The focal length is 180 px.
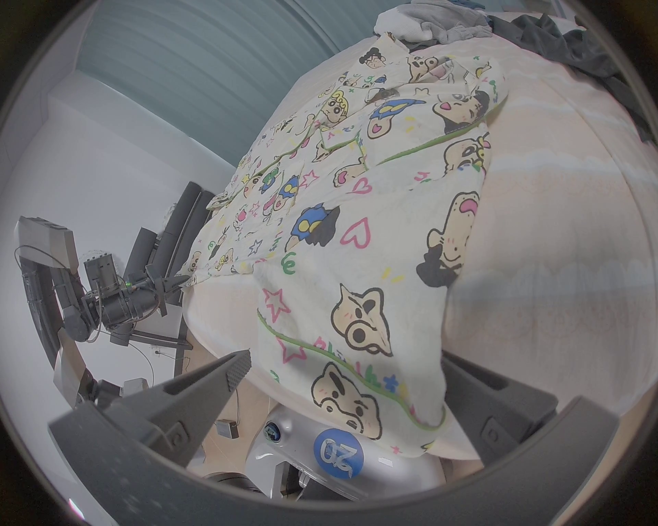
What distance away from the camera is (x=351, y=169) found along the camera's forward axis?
142 millimetres

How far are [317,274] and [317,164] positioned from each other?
13.5 centimetres

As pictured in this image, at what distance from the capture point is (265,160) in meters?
0.296

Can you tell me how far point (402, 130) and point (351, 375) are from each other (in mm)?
174

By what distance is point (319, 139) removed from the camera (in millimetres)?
201

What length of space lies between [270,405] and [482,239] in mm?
945

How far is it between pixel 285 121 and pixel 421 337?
0.486 metres

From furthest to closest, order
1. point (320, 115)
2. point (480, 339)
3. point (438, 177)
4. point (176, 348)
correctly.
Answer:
point (176, 348) → point (320, 115) → point (438, 177) → point (480, 339)

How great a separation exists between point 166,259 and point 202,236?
1457 mm

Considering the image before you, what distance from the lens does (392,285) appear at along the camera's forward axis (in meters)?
0.091

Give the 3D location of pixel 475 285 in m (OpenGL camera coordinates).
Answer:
(0.069, -0.010, -0.068)

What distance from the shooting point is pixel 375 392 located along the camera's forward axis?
8.0 centimetres

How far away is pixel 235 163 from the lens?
73.60 inches

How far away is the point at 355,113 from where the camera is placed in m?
0.182

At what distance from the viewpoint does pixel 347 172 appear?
144 millimetres

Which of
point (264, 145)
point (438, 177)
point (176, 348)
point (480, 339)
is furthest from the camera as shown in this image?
point (176, 348)

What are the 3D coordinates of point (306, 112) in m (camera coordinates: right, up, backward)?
(-0.042, 0.291, -0.277)

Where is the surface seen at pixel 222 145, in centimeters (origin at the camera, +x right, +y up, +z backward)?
(-119.4, 132.7, -158.7)

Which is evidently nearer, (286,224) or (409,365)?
(409,365)

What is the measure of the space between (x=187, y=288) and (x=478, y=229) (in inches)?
18.86

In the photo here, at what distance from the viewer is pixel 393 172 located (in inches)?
4.37

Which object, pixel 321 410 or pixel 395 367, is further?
pixel 321 410

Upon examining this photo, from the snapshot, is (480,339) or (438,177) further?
(438,177)
